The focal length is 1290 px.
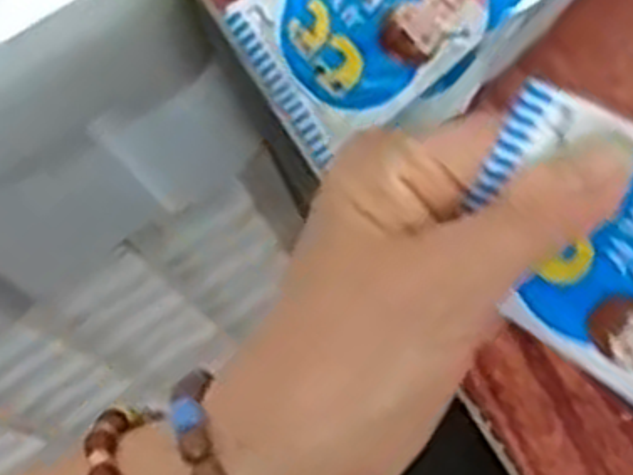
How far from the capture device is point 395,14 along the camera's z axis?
0.411 meters

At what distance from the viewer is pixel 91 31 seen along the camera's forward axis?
0.464m

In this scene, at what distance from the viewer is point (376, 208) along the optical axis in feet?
1.024

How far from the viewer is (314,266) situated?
317 millimetres

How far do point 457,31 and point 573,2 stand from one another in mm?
50

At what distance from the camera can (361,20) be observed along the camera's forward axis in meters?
0.420

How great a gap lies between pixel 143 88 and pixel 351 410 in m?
0.251

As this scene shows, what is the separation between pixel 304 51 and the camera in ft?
1.416

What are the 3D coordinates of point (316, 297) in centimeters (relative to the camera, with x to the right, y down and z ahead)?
(0.0, 1.5, 31.4)

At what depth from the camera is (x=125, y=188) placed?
0.602m

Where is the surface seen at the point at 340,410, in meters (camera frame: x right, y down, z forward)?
(0.006, 0.040, 0.305)

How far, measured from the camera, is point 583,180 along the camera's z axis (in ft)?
0.970

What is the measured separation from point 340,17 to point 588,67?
0.085 m

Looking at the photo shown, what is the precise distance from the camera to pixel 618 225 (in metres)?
0.311

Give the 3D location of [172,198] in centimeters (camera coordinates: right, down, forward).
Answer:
(-7.0, -1.9, 64.9)

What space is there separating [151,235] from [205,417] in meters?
0.359

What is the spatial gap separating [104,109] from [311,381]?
24.5 cm
